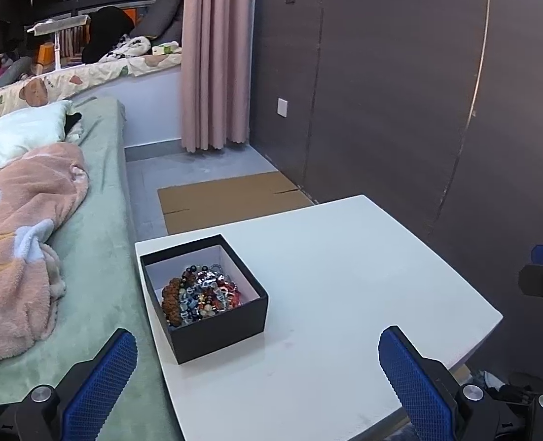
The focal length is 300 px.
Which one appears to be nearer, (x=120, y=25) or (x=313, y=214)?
(x=313, y=214)

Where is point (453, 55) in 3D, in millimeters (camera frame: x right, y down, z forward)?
(509, -469, 639)

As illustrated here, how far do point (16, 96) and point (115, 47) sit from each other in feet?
2.385

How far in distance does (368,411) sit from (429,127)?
814mm

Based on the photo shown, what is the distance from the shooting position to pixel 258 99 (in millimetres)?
1801

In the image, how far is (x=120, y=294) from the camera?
35.5cm

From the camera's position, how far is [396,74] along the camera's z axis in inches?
33.54

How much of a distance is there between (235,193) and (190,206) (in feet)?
0.796

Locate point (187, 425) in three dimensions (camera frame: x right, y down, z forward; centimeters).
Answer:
(-7.5, 18.5, 22.2)

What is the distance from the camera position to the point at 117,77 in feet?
4.792

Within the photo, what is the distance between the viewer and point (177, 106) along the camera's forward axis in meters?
1.734

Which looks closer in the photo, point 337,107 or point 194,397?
point 194,397

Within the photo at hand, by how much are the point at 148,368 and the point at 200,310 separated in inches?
3.44

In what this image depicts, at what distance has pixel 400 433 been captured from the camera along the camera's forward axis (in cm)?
57.1

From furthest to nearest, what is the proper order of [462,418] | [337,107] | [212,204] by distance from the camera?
[212,204] → [337,107] → [462,418]

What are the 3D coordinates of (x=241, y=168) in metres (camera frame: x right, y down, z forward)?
(-0.172, -0.302, 1.738)

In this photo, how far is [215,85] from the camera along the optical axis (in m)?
1.619

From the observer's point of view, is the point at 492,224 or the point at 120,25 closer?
the point at 492,224

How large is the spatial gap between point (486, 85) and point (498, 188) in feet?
0.884

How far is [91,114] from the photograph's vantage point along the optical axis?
1095mm

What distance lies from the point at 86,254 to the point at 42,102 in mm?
1543

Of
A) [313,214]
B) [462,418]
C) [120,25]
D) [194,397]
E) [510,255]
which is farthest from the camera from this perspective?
[120,25]

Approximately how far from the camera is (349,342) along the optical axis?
320mm
